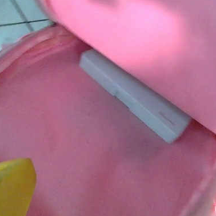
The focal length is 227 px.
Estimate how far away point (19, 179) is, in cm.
8.4
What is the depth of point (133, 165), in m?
0.27
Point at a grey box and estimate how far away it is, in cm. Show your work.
Position in the image: (135, 96)
Edge pixels: (85, 52), (181, 132)
Size in the image = sqrt((181 - 85)^2 + (132 - 52)^2) = 125 px
Physical size ≈ 18.1 cm
Depth = focal length * physical size / size in the image = 227 * 18.1 / 125 = 32.9 cm
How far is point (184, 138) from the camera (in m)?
0.32
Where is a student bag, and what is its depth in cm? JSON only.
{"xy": [60, 117], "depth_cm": 26.8}
